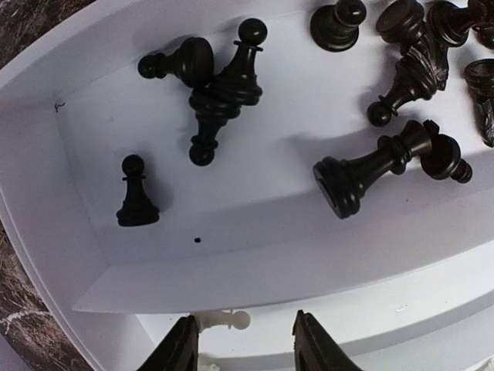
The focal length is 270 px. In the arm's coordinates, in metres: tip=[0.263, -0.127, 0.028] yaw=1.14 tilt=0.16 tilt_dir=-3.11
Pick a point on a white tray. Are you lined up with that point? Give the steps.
White tray: at (395, 273)
Going straight down, the gripper lands at: (248, 304)
Offset right in the image: about 0.042 m
Offset up in the image: about 0.037 m
Image right, in the arm's axes = (cos(yaw), sin(yaw)) = (cos(1.14), sin(1.14)) = (0.418, 0.909)
Image up, in the arm's axes = (-sin(yaw), cos(yaw)) = (-0.909, 0.418)
Move = offset right * image right + offset up * image up = 0.042 * (0.418, 0.909) + 0.037 * (-0.909, 0.418) = (-0.016, 0.054) m
Target = tip + move = (0.263, -0.127) + (-0.016, 0.054) = (0.247, -0.073) m
Length of the move = sqrt((-0.016)^2 + 0.054^2) = 0.056 m
Lined up (within 0.02 m)? 0.056 >= 0.02, so no
